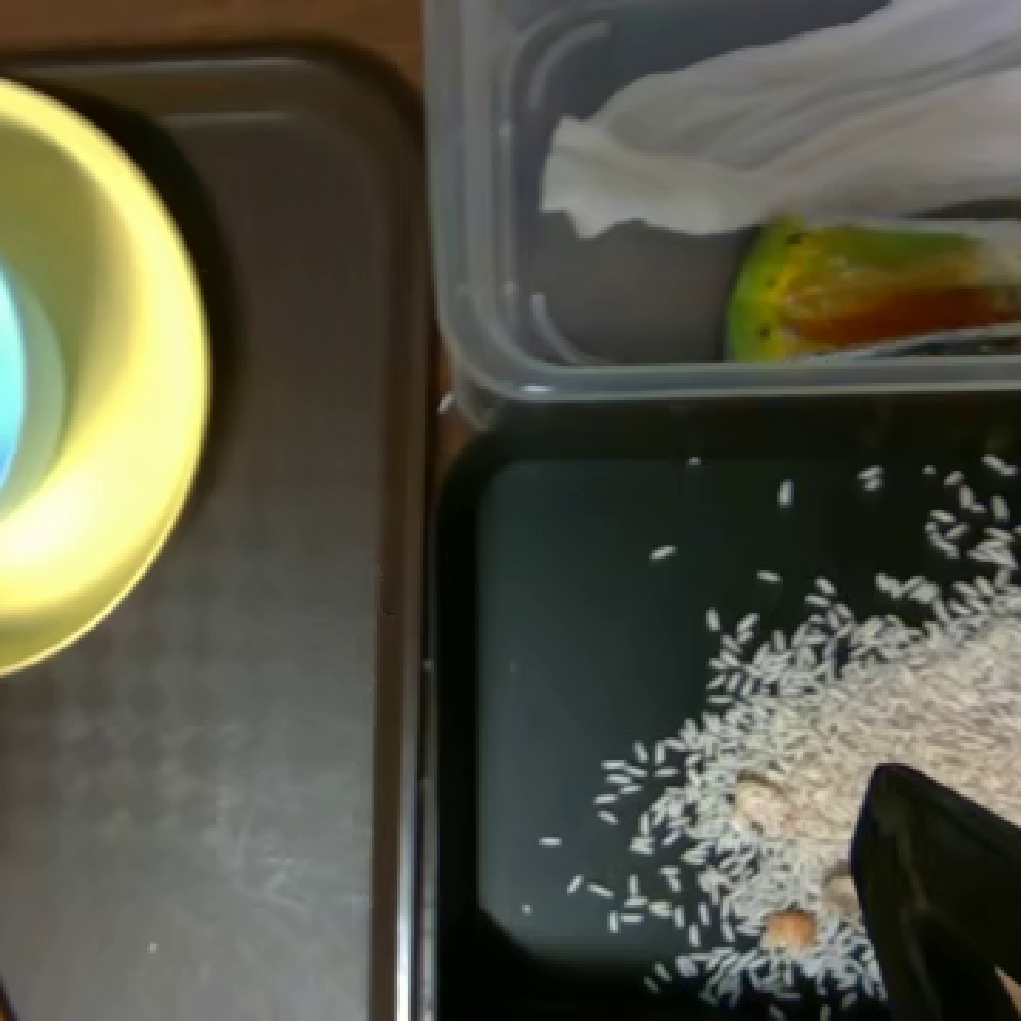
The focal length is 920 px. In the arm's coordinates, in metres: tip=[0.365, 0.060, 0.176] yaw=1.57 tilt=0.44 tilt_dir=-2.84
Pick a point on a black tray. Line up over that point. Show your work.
Black tray: at (571, 633)
Going straight down, the gripper lands at: (476, 619)
Gap right in the image ≈ 0.028 m
Gap up in the image ≈ -0.004 m
Image right, in the arm's axes = (cos(yaw), sin(yaw)) = (cos(1.57), sin(1.57)) = (0.001, 1.000)
Image up, in the arm's axes = (-sin(yaw), cos(yaw)) = (-1.000, 0.001)
Move = gap right * image right + gap up * image up = 0.028 * (0.001, 1.000) + (-0.004) * (-1.000, 0.001) = (0.004, 0.028) m
New position = tip + move = (0.365, 0.060) + (0.004, 0.028) = (0.369, 0.088) m
Distance to move = sqrt(0.004^2 + 0.028^2) = 0.028 m
Lined up already (within 0.02 m)? 0.028 >= 0.02, so no
